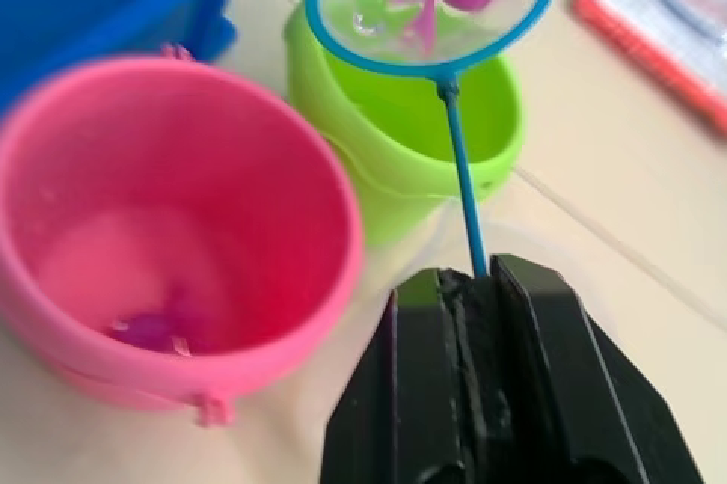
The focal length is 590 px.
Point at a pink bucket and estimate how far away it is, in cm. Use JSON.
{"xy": [159, 201], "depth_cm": 24.5}
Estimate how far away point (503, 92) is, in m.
0.276
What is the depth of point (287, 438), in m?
0.247
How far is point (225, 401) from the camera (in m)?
0.178
